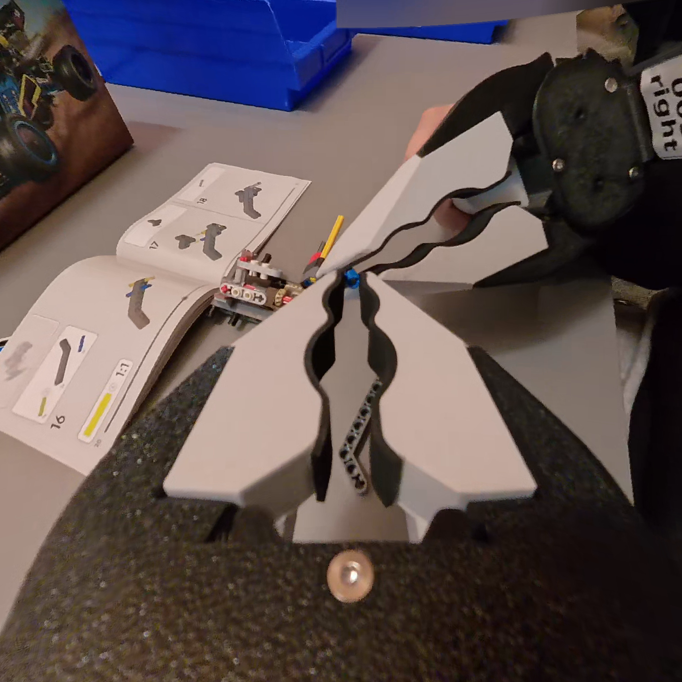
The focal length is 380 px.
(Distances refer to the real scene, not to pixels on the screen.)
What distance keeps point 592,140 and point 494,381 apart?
0.142 meters

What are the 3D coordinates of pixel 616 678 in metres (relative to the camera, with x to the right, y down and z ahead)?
(0.030, 0.037, 0.043)

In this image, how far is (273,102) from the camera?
402 mm

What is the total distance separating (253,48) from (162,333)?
1.029 ft

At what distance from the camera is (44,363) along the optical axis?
0.230m

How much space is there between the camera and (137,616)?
49 mm

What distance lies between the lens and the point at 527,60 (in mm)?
448

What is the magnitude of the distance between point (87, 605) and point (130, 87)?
0.587 metres

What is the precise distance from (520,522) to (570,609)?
14 mm

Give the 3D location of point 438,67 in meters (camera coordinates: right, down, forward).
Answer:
(0.124, -0.350, 0.451)

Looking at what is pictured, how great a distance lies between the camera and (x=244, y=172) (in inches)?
13.57

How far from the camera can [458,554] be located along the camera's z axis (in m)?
0.054

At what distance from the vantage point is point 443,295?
25.3 cm

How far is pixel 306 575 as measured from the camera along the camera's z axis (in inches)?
2.07

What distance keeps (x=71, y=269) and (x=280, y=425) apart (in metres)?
0.258

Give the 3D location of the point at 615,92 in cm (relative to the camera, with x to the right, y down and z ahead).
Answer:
(12.0, -11.0, 15.3)

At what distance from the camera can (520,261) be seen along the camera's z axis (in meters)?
0.167
